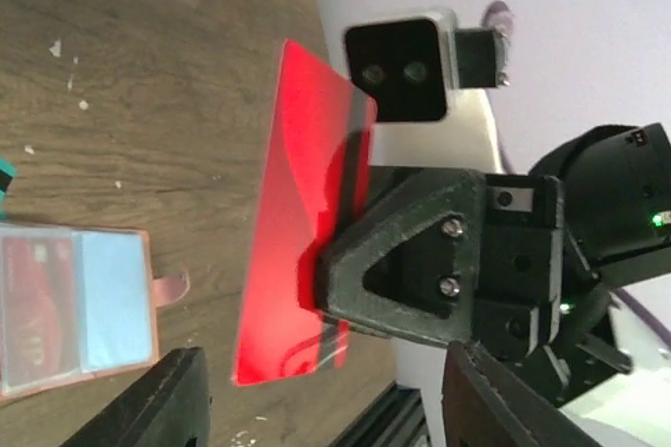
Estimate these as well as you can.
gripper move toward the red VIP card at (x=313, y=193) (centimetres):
0.4 to the left; 0.5 up; 6.4 forward
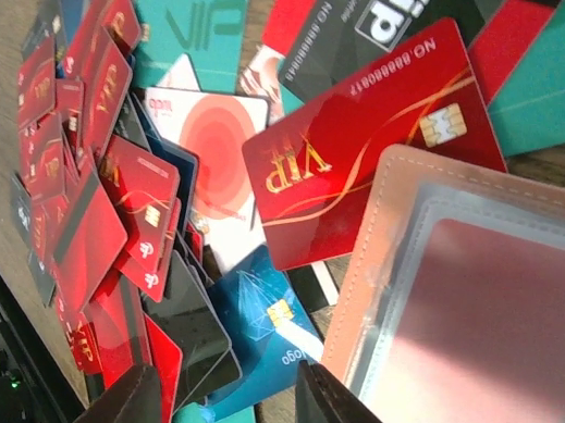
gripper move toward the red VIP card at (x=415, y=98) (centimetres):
5.3 to the right; 5.6 up; 5.4 forward
